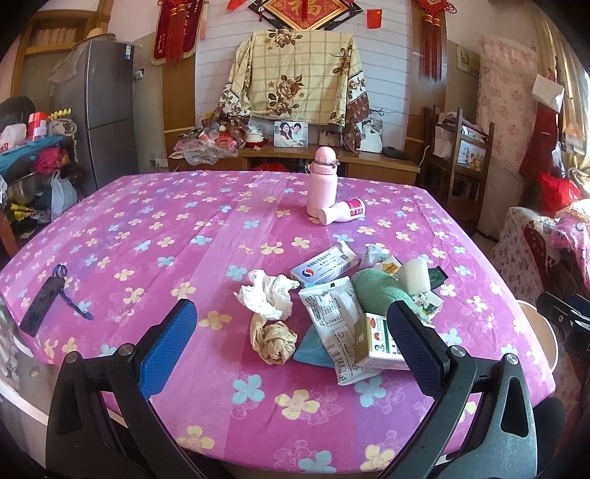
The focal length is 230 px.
Estimate how far the spot at pixel (339, 80) lies from the spot at pixel (272, 143) in the physical scene. ~0.70 meters
How far does the camera sit from the spot at pixel (346, 80)? ~1.26 meters
Depth estimate for the spot at pixel (344, 186), please. ~0.76 meters
Tell me the distance between the camera and the spot at pixel (272, 143). ~1.62 meters
What's the front-to-back distance from the spot at pixel (276, 327) to the spot at pixel (237, 138), relative to the camera? ~1.22 meters
Which is at a greater distance from the camera, the spot at pixel (339, 80) or the spot at pixel (272, 125)? The spot at pixel (272, 125)
